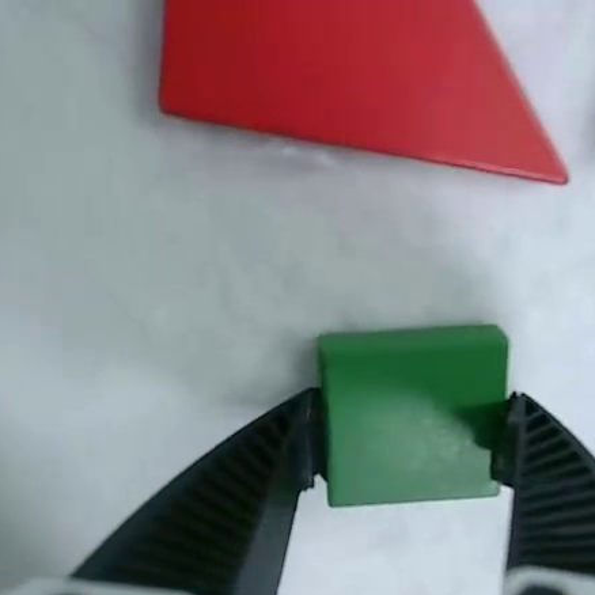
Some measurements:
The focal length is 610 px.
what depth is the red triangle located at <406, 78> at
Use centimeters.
9.3
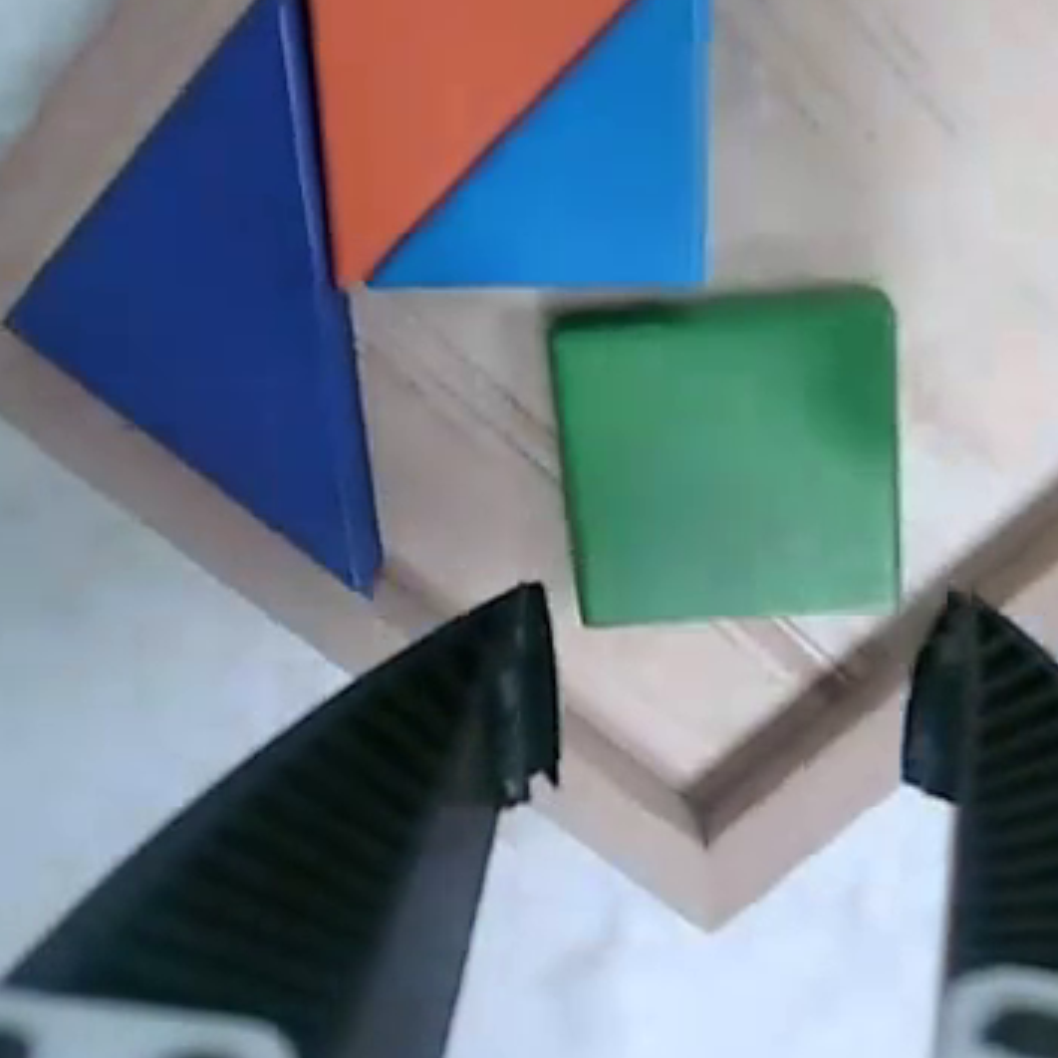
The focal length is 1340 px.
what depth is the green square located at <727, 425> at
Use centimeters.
14.3
